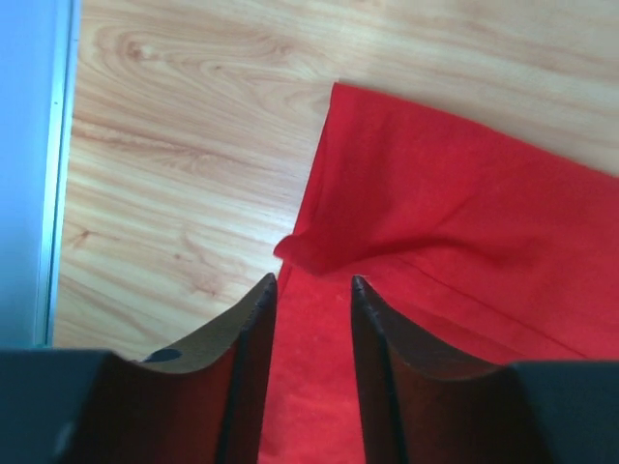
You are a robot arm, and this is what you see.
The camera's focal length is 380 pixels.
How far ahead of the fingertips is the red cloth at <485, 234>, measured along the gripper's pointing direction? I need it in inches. 2.1 inches.
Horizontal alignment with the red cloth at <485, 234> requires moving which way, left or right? Right.
